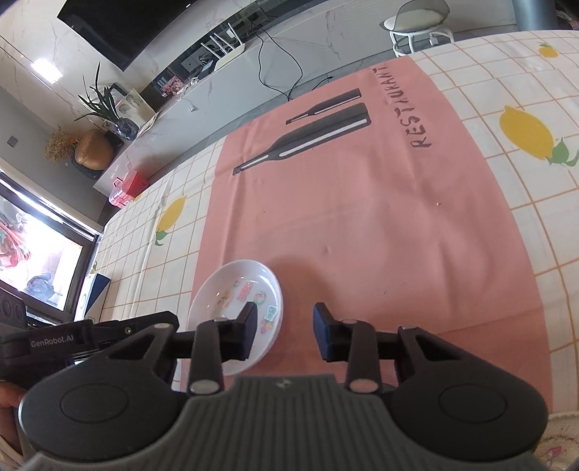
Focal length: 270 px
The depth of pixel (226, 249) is 267 mm.
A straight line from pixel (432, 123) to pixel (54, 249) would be 3076 mm long.
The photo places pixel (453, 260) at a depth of 145 mm.
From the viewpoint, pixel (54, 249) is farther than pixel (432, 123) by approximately 1823 mm.
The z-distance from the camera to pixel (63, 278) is 1978 mm.
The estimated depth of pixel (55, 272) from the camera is 2084 mm.
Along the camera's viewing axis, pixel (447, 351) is 66 mm out.
